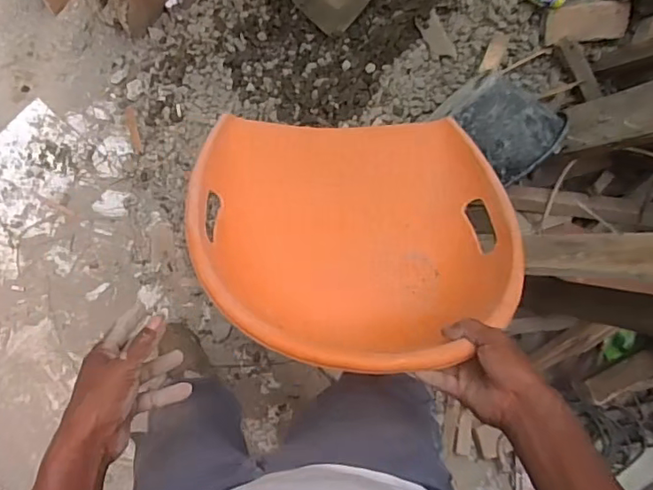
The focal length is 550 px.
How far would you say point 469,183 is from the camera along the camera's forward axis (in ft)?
2.551

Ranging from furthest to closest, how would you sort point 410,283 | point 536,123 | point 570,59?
point 570,59 → point 536,123 → point 410,283

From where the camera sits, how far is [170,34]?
1.317 meters

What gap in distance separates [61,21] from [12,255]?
62.2 centimetres

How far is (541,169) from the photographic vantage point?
138.6 centimetres

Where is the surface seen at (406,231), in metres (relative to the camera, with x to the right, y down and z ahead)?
(0.109, -0.021, 0.779)

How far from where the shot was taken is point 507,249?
71.9 centimetres

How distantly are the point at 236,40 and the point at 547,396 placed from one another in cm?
111.0

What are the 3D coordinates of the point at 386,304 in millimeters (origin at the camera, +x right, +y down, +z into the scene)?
(79, 79, 763)

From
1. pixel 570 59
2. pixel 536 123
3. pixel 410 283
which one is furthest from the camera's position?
pixel 570 59

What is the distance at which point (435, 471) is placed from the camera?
22.69 inches

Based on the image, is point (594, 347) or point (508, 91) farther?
point (594, 347)

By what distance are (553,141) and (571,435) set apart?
774 millimetres

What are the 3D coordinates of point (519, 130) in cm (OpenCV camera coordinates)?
(39.4, -23.9, 115.3)

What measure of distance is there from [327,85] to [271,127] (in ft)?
1.930

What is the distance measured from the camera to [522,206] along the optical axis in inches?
56.10

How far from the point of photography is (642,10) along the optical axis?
129.3cm

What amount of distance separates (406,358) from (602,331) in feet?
2.986

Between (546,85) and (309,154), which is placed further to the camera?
(546,85)

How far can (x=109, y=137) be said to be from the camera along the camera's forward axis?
1335 mm

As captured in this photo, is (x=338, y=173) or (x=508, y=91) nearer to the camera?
(x=338, y=173)

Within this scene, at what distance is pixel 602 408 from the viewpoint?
4.536 ft

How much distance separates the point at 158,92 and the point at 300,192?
0.736 metres
